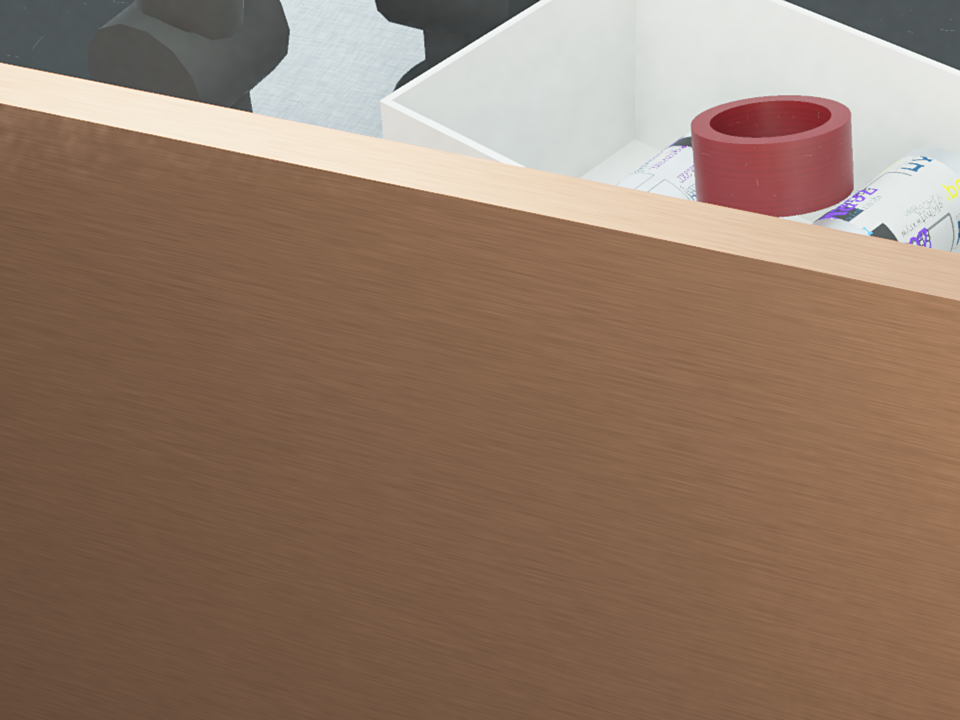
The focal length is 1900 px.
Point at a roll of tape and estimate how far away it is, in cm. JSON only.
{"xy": [774, 162], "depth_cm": 115.2}
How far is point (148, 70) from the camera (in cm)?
128.4
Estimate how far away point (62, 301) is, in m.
0.658
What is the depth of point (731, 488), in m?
0.592
